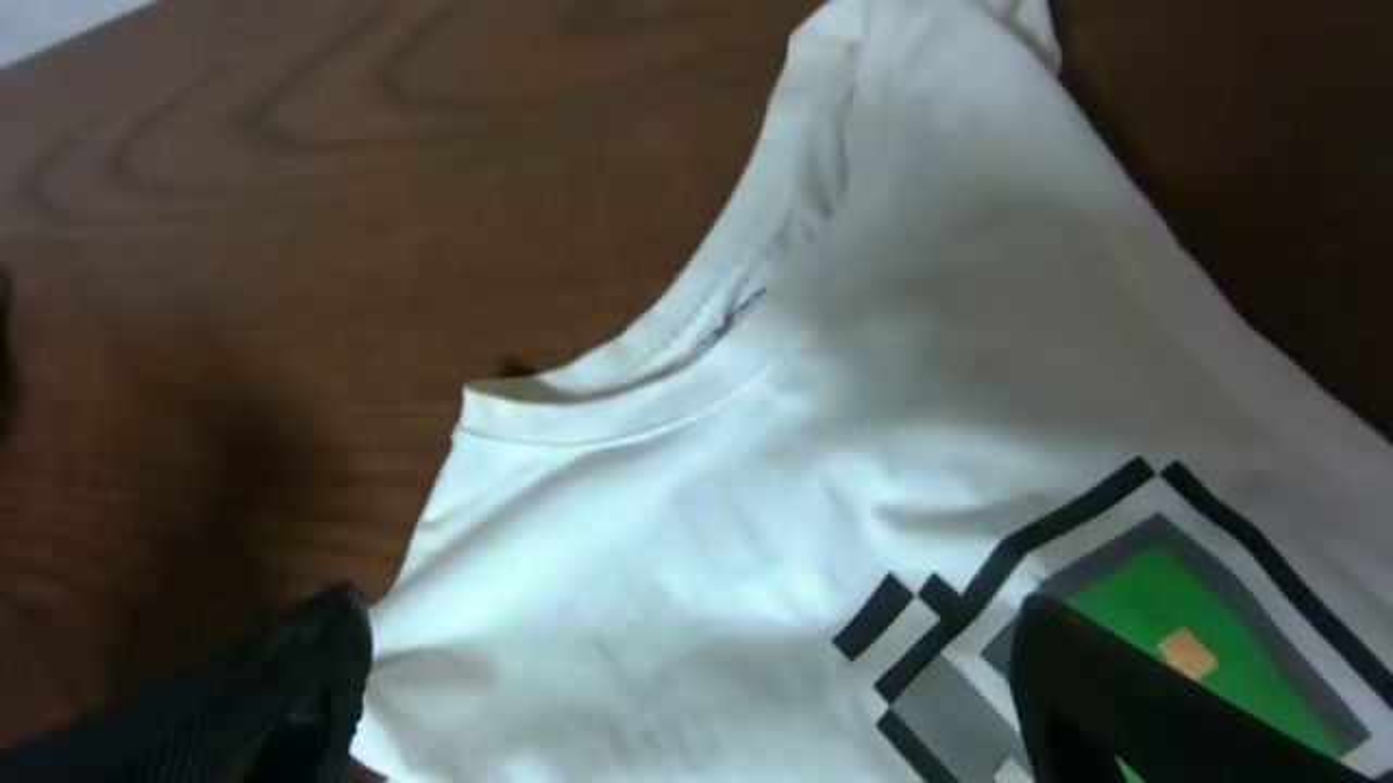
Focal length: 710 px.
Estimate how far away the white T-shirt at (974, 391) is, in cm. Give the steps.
Actual size ≈ 25.7 cm
Edge pixels: (466, 391), (1322, 391)
Size in the image = 1322 − 466 = 856 px
Distance = focal length × actual size / size in the image = 710 × 25.7 / 856 = 21.3 cm
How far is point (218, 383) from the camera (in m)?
0.33
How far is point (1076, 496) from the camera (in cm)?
18.4
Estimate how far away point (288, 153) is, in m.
0.34
